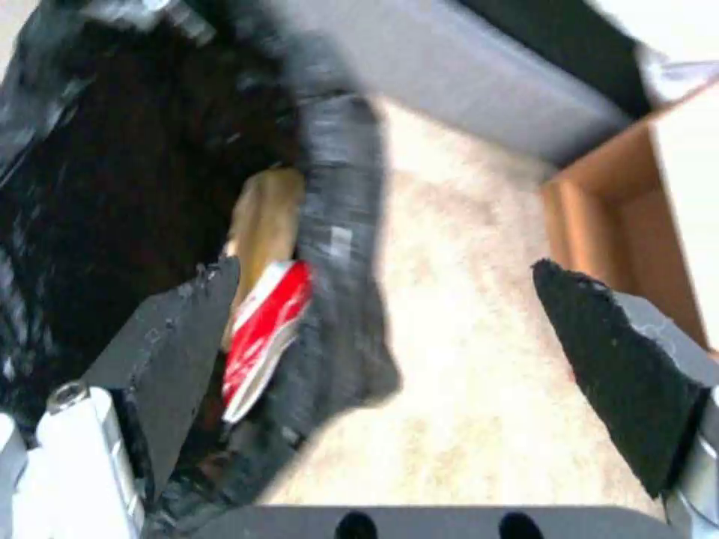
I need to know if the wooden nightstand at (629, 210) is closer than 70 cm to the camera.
No
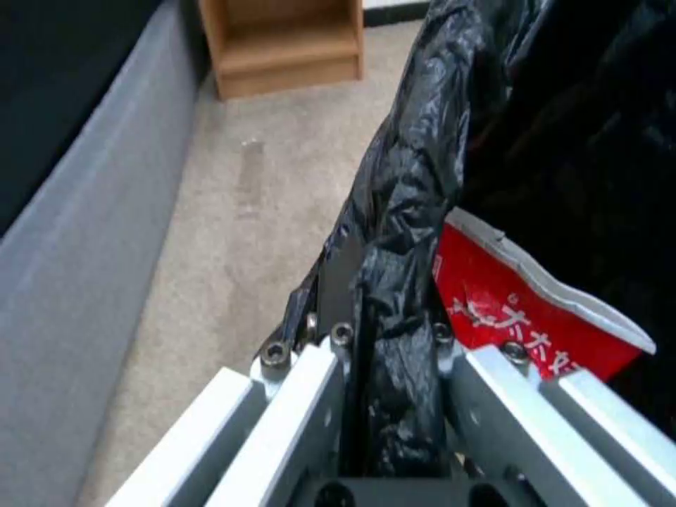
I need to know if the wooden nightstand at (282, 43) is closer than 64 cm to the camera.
No
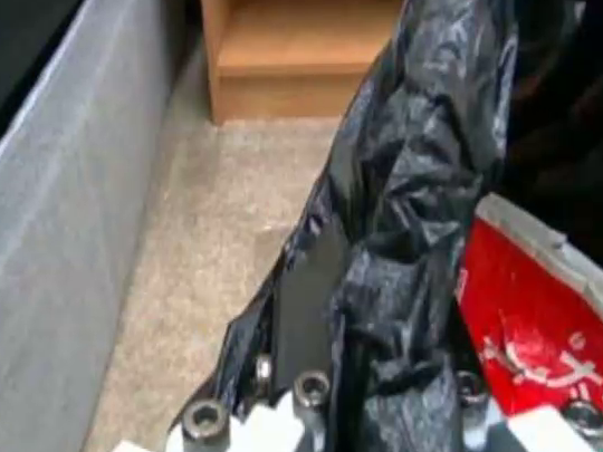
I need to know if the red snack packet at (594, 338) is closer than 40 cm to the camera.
Yes
